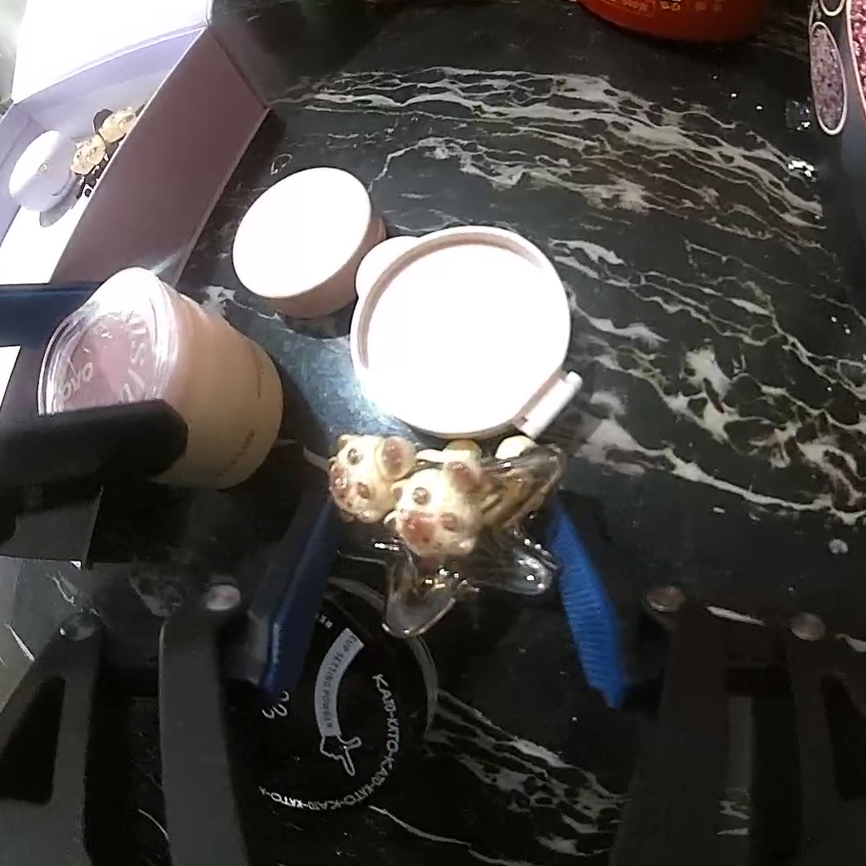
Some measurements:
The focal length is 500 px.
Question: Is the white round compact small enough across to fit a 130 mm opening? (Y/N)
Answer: Y

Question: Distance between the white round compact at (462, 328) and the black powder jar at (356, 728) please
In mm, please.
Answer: 105

